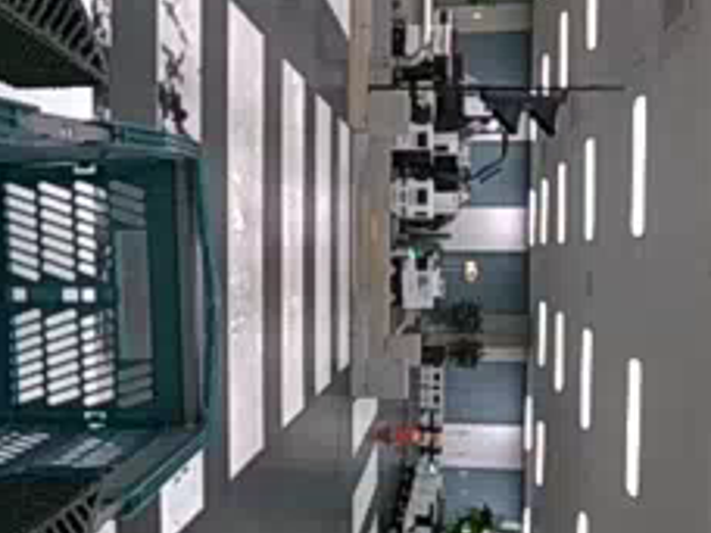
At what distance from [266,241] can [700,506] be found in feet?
11.084

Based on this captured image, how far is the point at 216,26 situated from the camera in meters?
2.967

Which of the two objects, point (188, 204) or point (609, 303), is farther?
point (609, 303)

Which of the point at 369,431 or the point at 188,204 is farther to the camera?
the point at 369,431

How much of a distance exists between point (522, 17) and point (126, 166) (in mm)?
14581

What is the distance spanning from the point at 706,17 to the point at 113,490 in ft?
17.165

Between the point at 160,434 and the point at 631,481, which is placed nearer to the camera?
the point at 160,434

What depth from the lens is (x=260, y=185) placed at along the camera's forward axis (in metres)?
3.629

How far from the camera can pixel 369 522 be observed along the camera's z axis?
8.072 m

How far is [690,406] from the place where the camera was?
184.78 inches

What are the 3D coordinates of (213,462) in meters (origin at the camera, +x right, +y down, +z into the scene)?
(-0.625, 0.868, 2.962)

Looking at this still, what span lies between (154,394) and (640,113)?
6.418 metres

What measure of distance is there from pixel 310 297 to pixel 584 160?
17.386ft

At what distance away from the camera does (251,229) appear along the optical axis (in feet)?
11.388

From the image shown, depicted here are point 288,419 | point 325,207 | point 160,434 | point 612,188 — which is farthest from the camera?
point 612,188

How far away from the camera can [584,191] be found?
8.648 metres

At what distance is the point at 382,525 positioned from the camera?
9271 mm

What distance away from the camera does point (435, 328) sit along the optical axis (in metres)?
14.029

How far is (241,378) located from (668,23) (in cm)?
442.5

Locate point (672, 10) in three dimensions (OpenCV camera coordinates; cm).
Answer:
(248.3, -200.9, 530.5)

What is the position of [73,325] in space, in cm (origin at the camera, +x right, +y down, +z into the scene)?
(-19.4, 4.1, 46.4)

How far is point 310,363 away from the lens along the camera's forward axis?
483.9 cm

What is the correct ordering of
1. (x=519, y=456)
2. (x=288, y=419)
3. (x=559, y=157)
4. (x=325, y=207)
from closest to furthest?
(x=288, y=419), (x=325, y=207), (x=559, y=157), (x=519, y=456)
